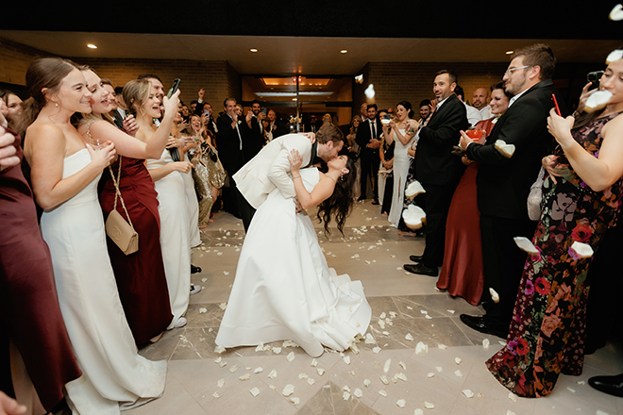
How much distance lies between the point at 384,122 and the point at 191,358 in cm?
363

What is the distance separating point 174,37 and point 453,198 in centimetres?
667

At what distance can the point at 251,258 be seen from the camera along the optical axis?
196 cm

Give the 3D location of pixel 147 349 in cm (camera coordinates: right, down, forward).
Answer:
(-112, 97, 209)

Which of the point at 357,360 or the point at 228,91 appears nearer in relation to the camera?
the point at 357,360

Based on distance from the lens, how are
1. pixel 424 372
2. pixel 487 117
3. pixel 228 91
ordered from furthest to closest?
1. pixel 228 91
2. pixel 487 117
3. pixel 424 372

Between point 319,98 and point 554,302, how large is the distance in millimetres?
10974

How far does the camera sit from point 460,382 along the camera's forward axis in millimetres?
1797

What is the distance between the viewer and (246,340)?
6.80ft

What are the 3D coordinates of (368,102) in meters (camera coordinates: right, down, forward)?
(1.76, -3.24, 9.39)

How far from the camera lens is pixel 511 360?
1799 millimetres

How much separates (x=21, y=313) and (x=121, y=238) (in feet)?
2.08

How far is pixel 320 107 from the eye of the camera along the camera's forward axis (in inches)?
453

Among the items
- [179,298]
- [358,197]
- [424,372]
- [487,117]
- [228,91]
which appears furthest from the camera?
[228,91]

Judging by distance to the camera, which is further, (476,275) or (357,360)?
(476,275)

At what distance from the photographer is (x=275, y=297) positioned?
1939 millimetres

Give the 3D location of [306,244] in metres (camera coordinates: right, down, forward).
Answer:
(-0.04, 0.26, 2.11)

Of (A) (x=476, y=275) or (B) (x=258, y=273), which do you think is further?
(A) (x=476, y=275)

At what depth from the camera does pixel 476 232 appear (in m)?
2.58

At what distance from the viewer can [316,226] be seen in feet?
16.2

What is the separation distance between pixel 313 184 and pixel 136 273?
4.29 feet

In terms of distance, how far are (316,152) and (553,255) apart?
5.02 feet

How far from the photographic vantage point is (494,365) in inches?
73.9
